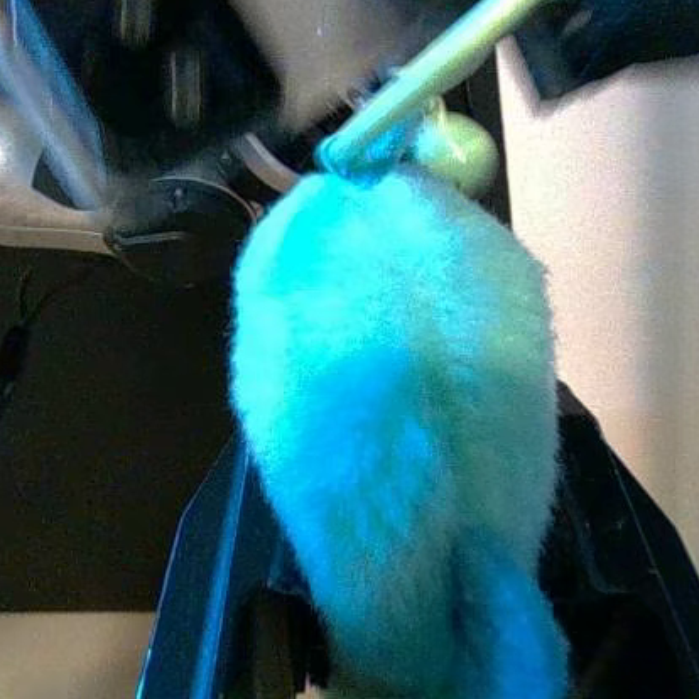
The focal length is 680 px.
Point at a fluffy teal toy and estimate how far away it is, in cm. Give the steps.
Pixel: (395, 377)
Edges: (247, 441), (556, 429)
Apparent size = sqrt((556 - 247)**2 + (441 - 429)**2) = 309 px
Actual size ~ 3.2 cm
Distance = focal length * actual size / apparent size = 680 * 3.2 / 309 = 7.0 cm
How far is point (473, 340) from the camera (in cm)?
6.8
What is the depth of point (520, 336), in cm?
7.0
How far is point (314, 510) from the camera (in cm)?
6.5
